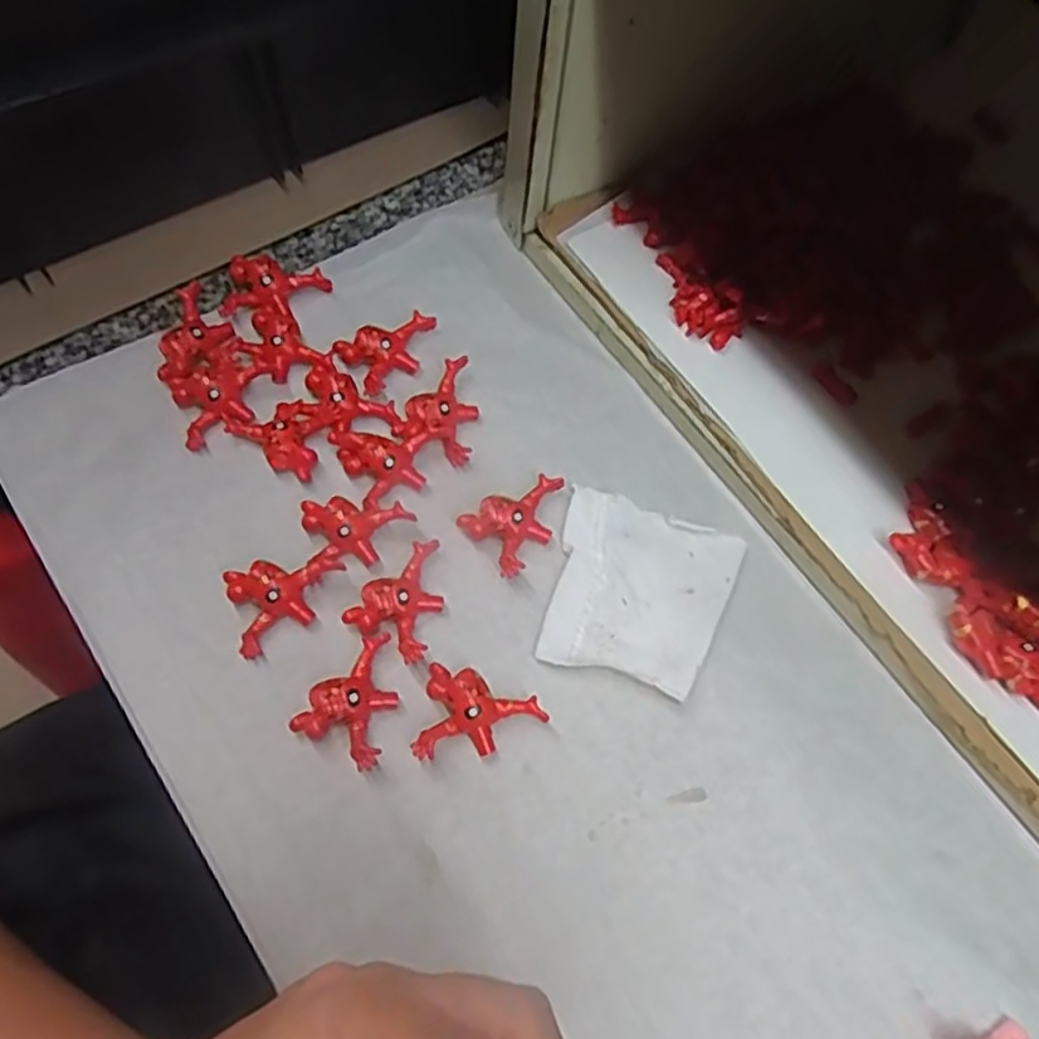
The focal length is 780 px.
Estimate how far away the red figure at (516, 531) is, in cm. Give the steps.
Edges: (476, 541), (547, 476)
True size ≈ 4.0 cm
Size in the image = √((547 - 476)² + (541 - 476)²) = 96 px
Distance from the camera = focal length × true size / size in the image = 780 × 4.0 / 96 = 32.5 cm
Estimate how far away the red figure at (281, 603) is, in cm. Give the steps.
Edges: (225, 594), (344, 566)
True size ≈ 4.8 cm
Size in the image = √((344 - 225)² + (594 - 566)²) = 122 px
Distance from the camera = focal length × true size / size in the image = 780 × 4.8 / 122 = 30.7 cm
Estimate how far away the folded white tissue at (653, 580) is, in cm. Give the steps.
Edges: (562, 532), (735, 582)
True size ≈ 7.4 cm
Size in the image = √((735 - 562)² + (582 - 532)²) = 180 px
Distance from the camera = focal length × true size / size in the image = 780 × 7.4 / 180 = 32.1 cm
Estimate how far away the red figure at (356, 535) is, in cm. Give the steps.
Edges: (301, 507), (415, 518)
True size ≈ 4.7 cm
Size in the image = √((415 - 301)² + (518 - 507)²) = 115 px
Distance from the camera = focal length × true size / size in the image = 780 × 4.7 / 115 = 31.9 cm
